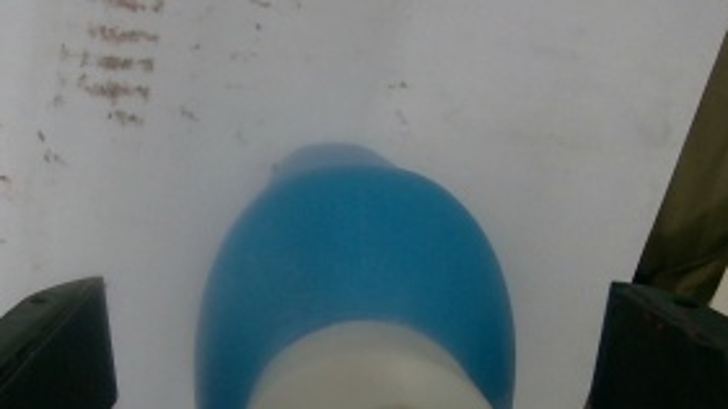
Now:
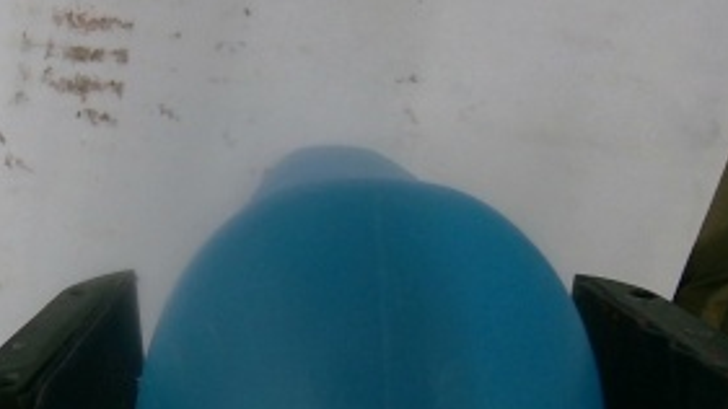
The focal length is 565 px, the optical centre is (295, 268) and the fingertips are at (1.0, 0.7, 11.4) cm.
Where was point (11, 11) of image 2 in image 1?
[52, 25]
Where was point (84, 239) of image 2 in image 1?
[113, 227]
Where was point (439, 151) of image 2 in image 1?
[426, 149]
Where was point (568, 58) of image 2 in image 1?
[539, 66]
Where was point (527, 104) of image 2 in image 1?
[502, 108]
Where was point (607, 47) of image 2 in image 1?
[572, 57]
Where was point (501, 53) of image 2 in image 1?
[480, 62]
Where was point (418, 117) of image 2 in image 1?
[407, 119]
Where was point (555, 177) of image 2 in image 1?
[527, 173]
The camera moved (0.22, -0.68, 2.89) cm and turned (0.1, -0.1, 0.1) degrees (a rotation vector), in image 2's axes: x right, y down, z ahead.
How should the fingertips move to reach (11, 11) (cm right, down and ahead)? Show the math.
Match in image 1: (52, 25)
Lens distortion: small
Without the rotation = (52, 25) rotated by (-0.1, 0.1, -0.1) degrees = (53, 27)
Shift in x = 53 − 11 = 42 px
Pixels from centre = 53 − 295 = -242 px
Depth = (focal length × move right − pixels from centre × move ahead) / shift = (565 × 0.22 − (-242) × 2.89) / 42 = (124.3 − (-699.38)) / 42 = 823.68 / 42 = 19.6 cm
Right of the camera ≈ -10.0 cm
Down from the camera ≈ -9.0 cm
From the fingertips = (right, down, depth) − fingertips = (-10.0, -9.0, 19.6) − (1.0, 0.7, 11.4) = (-11.0, -9.7, 8.2) cm
Between the fingers? no
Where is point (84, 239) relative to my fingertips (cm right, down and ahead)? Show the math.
Match in image 1: (113, 227)
Lens distortion: small
Without the rotation = (113, 227) rotated by (-0.1, 0.1, -0.1) degrees = (114, 228)
Shift in x = 114 − 84 = 30 px
Pixels from centre = 114 − 295 = -181 px
Depth = (focal length × move right − pixels from centre × move ahead) / shift = (565 × 0.22 − (-181) × 2.89) / 30 = (124.3 − (-523.09)) / 30 = 647.39 / 30 = 21.6 cm
Right of the camera = (x − centre x) × depth / focal length = (84 − 295) × 21.6 / 565 = -8.1 cm
Down from the camera = (y − centre y) × depth / focal length = (239 − 268) × 21.6 / 565 = -1.1 cm
From the fingertips = (right, down, depth) − fingertips = (-8.1, -1.1, 21.6) − (1.0, 0.7, 11.4) = (-9.1, -1.8, 10.2) cm
Between the fingers? no
